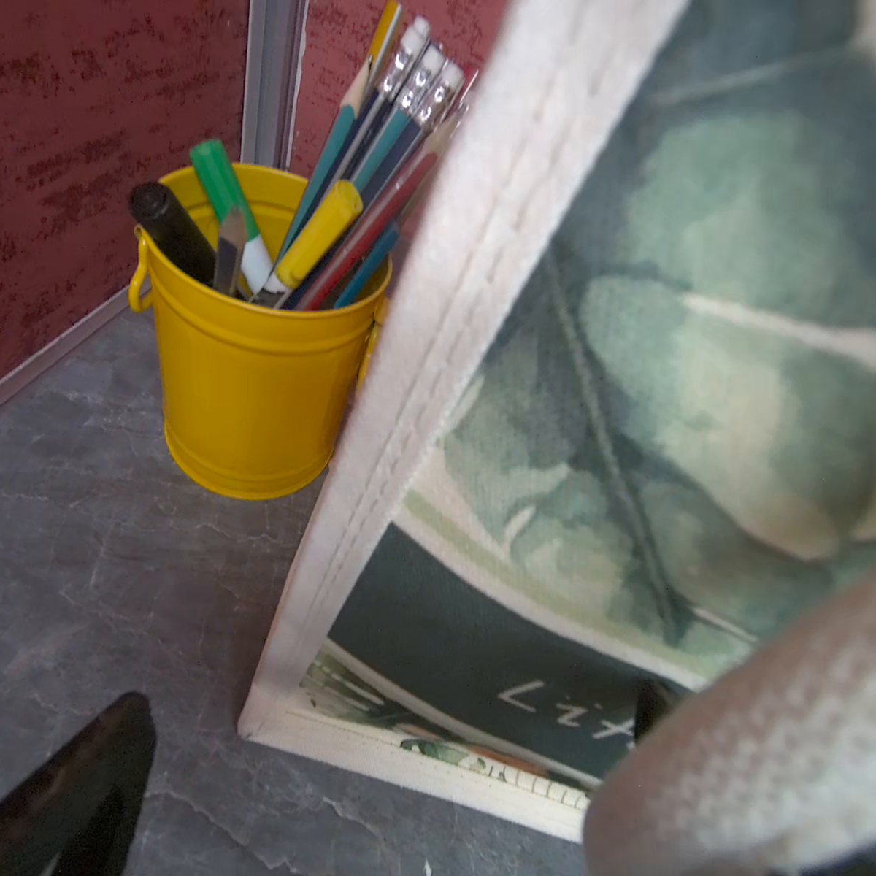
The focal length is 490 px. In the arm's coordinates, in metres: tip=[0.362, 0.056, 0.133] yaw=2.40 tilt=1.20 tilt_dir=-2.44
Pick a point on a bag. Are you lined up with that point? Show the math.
Bag: pixel (685, 363)
Spot straight below the gripper: (296, 797)
Gap right in the picture ≈ 0.017 m
Gap up in the picture ≈ 0.023 m
Picture right, in the arm's axes = (cos(yaw), sin(yaw)) = (cos(2.40), sin(2.40)) = (-0.737, 0.675)
Picture up, in the arm's axes = (-sin(yaw), cos(yaw)) = (-0.675, -0.737)
Move = gap right · picture right + gap up · picture up = 0.017 · (-0.737, 0.675) + 0.023 · (-0.675, -0.737) = (-0.028, -0.005) m
Target = tip + move = (0.362, 0.056) + (-0.028, -0.005) = (0.334, 0.051) m
Distance to move = √((-0.028)² + (-0.005)²) = 0.028 m
Lined up (within 0.02 m)? 0.028 ≥ 0.02, so no
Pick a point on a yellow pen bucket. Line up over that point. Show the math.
Yellow pen bucket: pixel (252, 380)
Spot straight below the gripper: (296, 797)
Gap right in the picture ≈ -0.045 m
Gap up in the picture ≈ 0.116 m
Picture right, in the arm's axes = (cos(yaw), sin(yaw)) = (cos(2.40), sin(2.40)) = (-0.737, 0.675)
Picture up, in the arm's axes = (-sin(yaw), cos(yaw)) = (-0.675, -0.737)
Move = gap right · picture right + gap up · picture up = -0.045 · (-0.737, 0.675) + 0.116 · (-0.675, -0.737) = (-0.045, -0.116) m
Target = tip + move = (0.362, 0.056) + (-0.045, -0.116) = (0.317, -0.060) m
Distance to move = √((-0.045)² + (-0.116)²) = 0.124 m
Lined up to begin with (within 0.02 m)? 0.124 ≥ 0.02, so no
